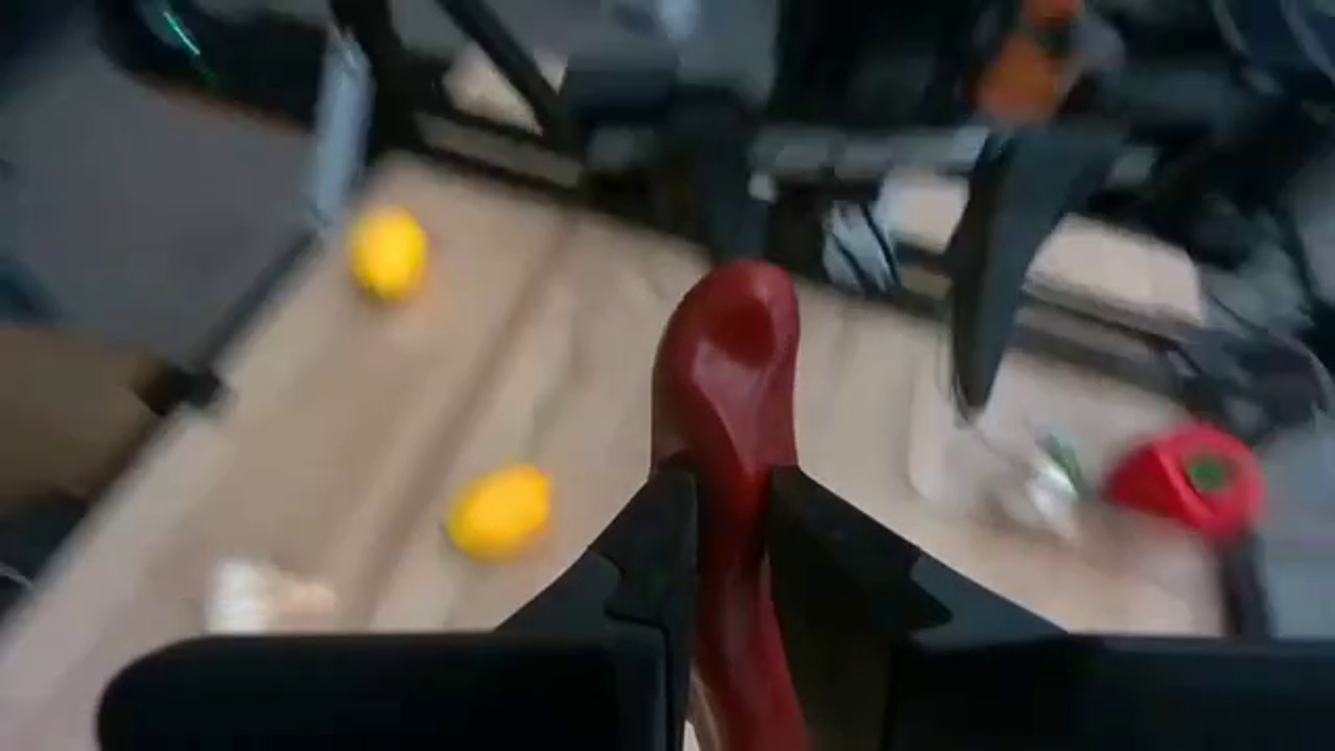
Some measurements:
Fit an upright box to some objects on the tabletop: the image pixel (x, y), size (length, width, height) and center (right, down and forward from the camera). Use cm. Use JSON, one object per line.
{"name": "yellow lemon", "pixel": [497, 516], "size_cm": [6.3, 4.4, 4.9], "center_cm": [-9.9, 8.8, 41.7]}
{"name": "yellow lemon", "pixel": [389, 249], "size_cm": [5.8, 5.3, 4.4], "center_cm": [-21.0, -8.6, 51.3]}

